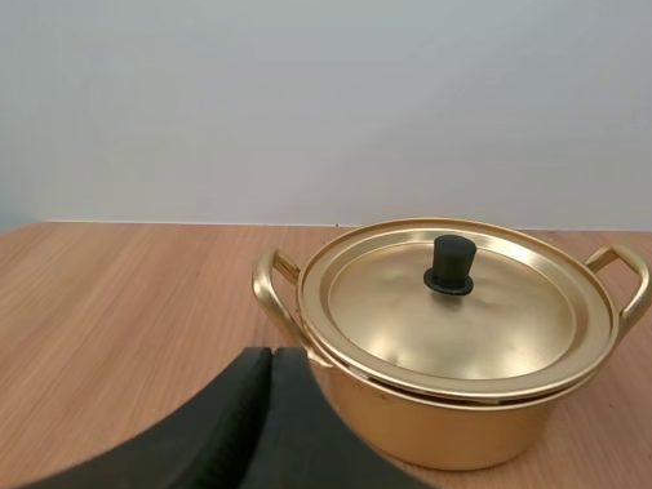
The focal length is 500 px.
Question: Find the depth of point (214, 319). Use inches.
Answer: Approximately 14.8 inches.

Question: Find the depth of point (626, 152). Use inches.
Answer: Approximately 17.8 inches.

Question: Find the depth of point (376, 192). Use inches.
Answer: Approximately 19.1 inches.

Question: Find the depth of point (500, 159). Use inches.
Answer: Approximately 18.2 inches.

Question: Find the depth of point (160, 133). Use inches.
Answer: Approximately 18.4 inches.

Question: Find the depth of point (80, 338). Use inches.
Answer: Approximately 14.1 inches.

